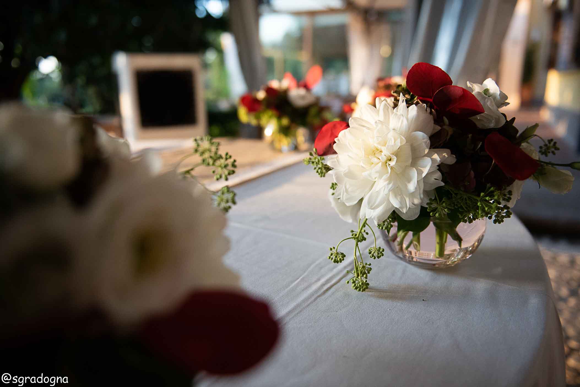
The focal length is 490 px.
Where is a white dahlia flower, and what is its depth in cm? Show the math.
Pixel: (386, 163)
Edge pixels: (348, 220), (423, 105)
Size in pixels = √((423 − 348)² + (220 − 105)²) = 137 px
Physical size ≈ 12.0 cm
Distance = focal length × physical size ÷ size in pixels = 490 × 12.0 ÷ 137 = 42.9 cm
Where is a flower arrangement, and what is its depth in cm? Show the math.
Pixel: (286, 110)
Edge pixels: (240, 120), (319, 102)
Size in pixels = √((319 − 240)² + (120 − 102)²) = 81 px
Physical size ≈ 21.2 cm
Distance = focal length × physical size ÷ size in pixels = 490 × 21.2 ÷ 81 = 128.2 cm
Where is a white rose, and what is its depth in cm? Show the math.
Pixel: (156, 244)
Edge pixels: (137, 321), (167, 173)
Size in pixels = √((167 − 137)² + (321 − 173)²) = 151 px
Physical size ≈ 7.4 cm
Distance = focal length × physical size ÷ size in pixels = 490 × 7.4 ÷ 151 = 24.0 cm
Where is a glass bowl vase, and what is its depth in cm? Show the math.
Pixel: (435, 244)
Edge pixels: (389, 248), (482, 239)
Size in pixels = √((482 − 389)² + (248 − 239)²) = 93 px
Physical size ≈ 9.6 cm
Distance = focal length × physical size ÷ size in pixels = 490 × 9.6 ÷ 93 = 50.6 cm
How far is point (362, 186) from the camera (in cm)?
44.2
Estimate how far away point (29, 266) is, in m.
0.218
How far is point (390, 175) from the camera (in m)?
0.423
